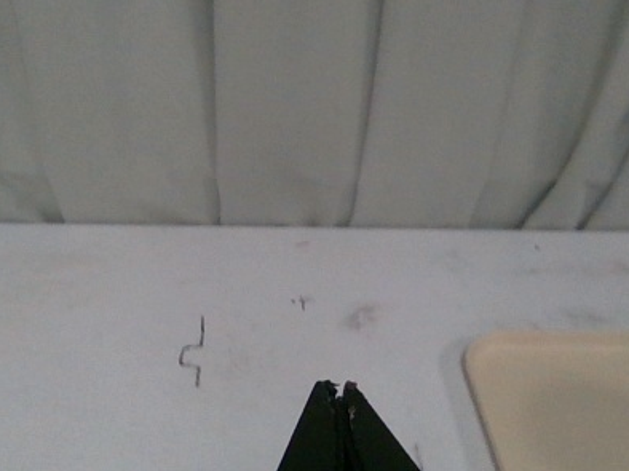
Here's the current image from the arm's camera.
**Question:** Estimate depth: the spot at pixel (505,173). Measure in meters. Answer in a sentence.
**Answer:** The camera is separated from the spot at pixel (505,173) by 0.55 meters.

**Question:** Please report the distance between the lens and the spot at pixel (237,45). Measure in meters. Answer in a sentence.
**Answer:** Along the camera's viewing axis, the spot at pixel (237,45) is 0.45 meters out.

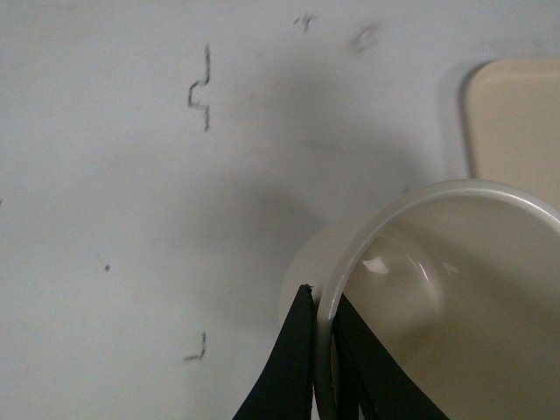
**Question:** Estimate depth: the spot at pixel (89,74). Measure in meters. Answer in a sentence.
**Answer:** The camera is separated from the spot at pixel (89,74) by 0.25 meters.

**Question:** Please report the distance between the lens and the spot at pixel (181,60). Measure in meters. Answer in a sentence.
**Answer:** Along the camera's viewing axis, the spot at pixel (181,60) is 0.25 meters out.

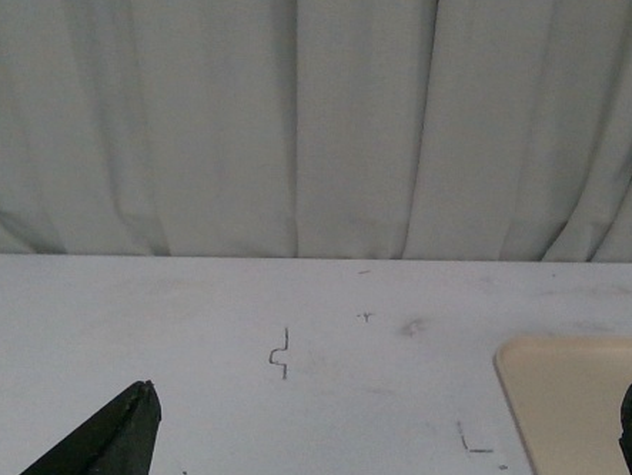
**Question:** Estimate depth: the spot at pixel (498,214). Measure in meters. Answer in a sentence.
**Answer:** The camera is separated from the spot at pixel (498,214) by 0.59 meters.

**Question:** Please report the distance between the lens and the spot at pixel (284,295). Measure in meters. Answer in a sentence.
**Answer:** Along the camera's viewing axis, the spot at pixel (284,295) is 0.58 meters out.

